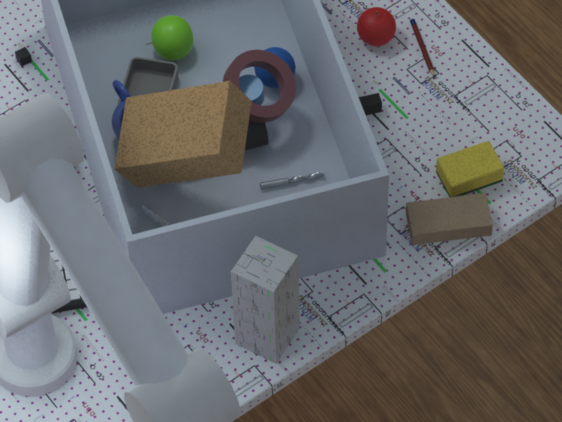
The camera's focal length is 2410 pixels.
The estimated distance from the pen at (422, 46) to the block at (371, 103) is 0.5 ft.
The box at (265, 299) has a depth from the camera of 11.5 ft.
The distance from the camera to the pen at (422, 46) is 13.0 ft.
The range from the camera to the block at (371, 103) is 12.7 ft.
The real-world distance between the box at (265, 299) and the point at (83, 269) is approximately 1.8 ft.
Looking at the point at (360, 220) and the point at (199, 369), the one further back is the point at (360, 220).
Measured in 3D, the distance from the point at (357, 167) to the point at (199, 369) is 2.7 ft.
